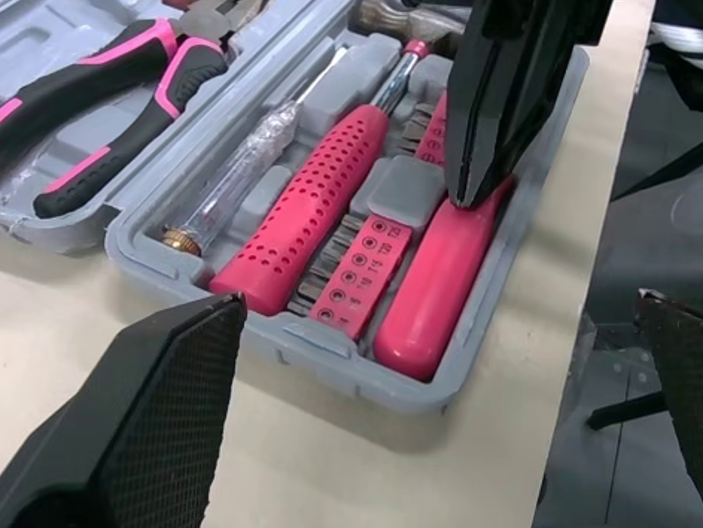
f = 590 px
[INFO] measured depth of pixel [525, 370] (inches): 7.3
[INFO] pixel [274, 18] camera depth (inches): 10.5
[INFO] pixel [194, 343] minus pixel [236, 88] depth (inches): -6.0
